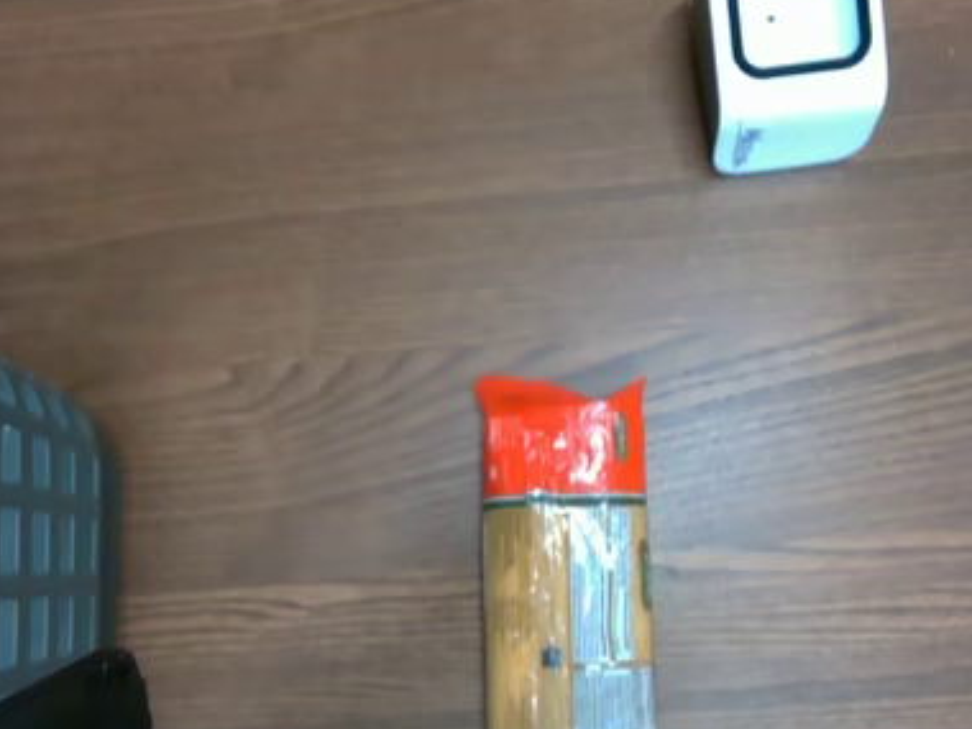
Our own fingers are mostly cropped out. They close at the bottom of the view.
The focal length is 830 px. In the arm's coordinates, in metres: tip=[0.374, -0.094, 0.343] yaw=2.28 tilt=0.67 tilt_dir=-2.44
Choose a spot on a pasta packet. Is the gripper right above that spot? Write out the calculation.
Pasta packet: at (571, 633)
Spot straight below the gripper: (561, 614)
Error right in the image ≈ 0.005 m
Error up in the image ≈ -0.008 m
Image right, in the arm's axes = (cos(yaw), sin(yaw)) = (cos(2.28), sin(2.28)) = (-0.651, 0.759)
Image up, in the arm's axes = (-sin(yaw), cos(yaw)) = (-0.759, -0.651)
Move = error right × image right + error up × image up = 0.005 × (-0.651, 0.759) + (-0.008) × (-0.759, -0.651) = (0.003, 0.009) m
New position = tip + move = (0.374, -0.094) + (0.003, 0.009) = (0.377, -0.085) m
Length of the move = √(0.003² + 0.009²) = 0.009 m
Lined up (within 0.02 m)? 0.009 < 0.02, so yes
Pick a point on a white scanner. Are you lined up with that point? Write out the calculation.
White scanner: at (794, 49)
Spot straight below the gripper: (561, 614)
Error right in the image ≈ 0.116 m
Error up in the image ≈ 0.286 m
Image right, in the arm's axes = (cos(yaw), sin(yaw)) = (cos(2.28), sin(2.28)) = (-0.651, 0.759)
Image up, in the arm's axes = (-sin(yaw), cos(yaw)) = (-0.759, -0.651)
Move = error right × image right + error up × image up = 0.116 × (-0.651, 0.759) + 0.286 × (-0.759, -0.651) = (-0.293, -0.098) m
New position = tip + move = (0.374, -0.094) + (-0.293, -0.098) = (0.081, -0.192) m
Length of the move = √((-0.293)² + (-0.098)²) = 0.309 m
Lined up (within 0.02 m)? 0.309 ≥ 0.02, so no
